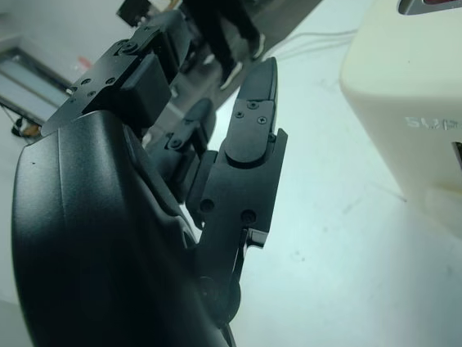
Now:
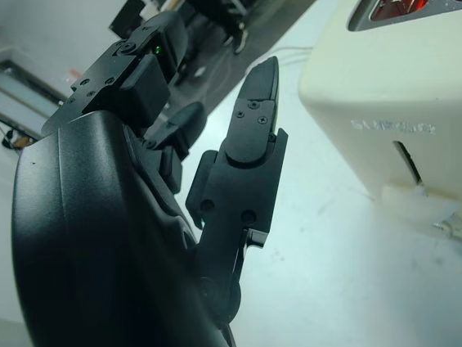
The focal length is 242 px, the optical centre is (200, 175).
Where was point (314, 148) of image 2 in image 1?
[338, 143]
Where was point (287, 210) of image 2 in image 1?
[307, 208]
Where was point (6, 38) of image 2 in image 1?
[14, 25]
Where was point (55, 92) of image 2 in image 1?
[63, 80]
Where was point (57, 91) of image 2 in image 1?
[65, 79]
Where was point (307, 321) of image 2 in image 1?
[329, 326]
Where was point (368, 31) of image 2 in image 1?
[422, 15]
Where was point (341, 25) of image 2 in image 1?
[389, 7]
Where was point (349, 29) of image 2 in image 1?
[400, 11]
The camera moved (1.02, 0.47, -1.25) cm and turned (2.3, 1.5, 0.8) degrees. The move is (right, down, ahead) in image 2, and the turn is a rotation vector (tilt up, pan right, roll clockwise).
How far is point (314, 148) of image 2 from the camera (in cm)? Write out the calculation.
Match in image 1: (338, 143)
Lens distortion: small
Corrected for the turn = (338, 143) rotated by (-2.3, -1.5, -0.8) degrees = (329, 151)
Parallax in x = 329 - 314 = 15 px
Pixels from centre = 329 - 200 = 129 px
Depth = (focal length * move right - pixels from centre * move ahead) / parallax = (242 * 1.02 - 129 * (-1.25)) / 15 = (246.84 - (-161.25)) / 15 = 408.09 / 15 = 27.2 cm
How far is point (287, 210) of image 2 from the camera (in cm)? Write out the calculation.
Match in image 1: (307, 208)
Lens distortion: small
Corrected for the turn = (307, 208) rotated by (-2.3, -1.5, -0.8) degrees = (301, 216)
Parallax in x = 301 - 287 = 14 px
Pixels from centre = 301 - 200 = 101 px
Depth = (focal length * move right - pixels from centre * move ahead) / parallax = (242 * 1.02 - 101 * (-1.25)) / 14 = (246.84 - (-126.25)) / 14 = 373.09 / 14 = 26.6 cm
